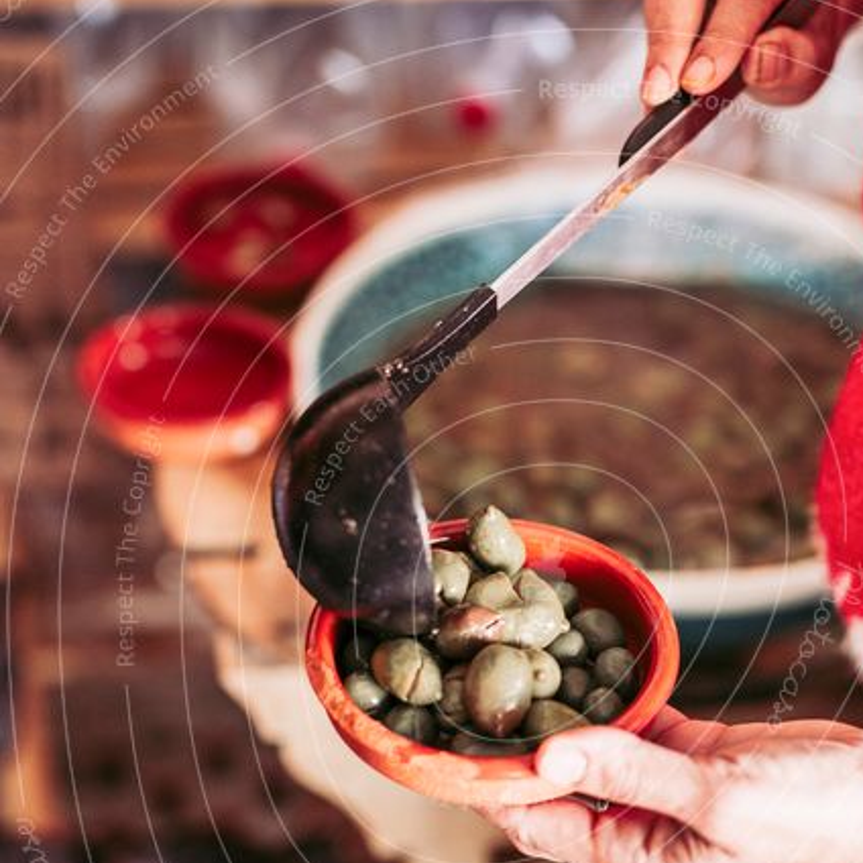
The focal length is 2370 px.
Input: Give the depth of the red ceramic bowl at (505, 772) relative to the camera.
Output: 91 cm
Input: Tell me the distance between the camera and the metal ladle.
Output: 91 cm
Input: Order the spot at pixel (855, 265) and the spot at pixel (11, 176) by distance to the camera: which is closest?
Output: the spot at pixel (855, 265)
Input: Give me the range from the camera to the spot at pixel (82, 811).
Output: 206 cm
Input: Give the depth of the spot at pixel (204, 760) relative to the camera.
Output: 215 cm
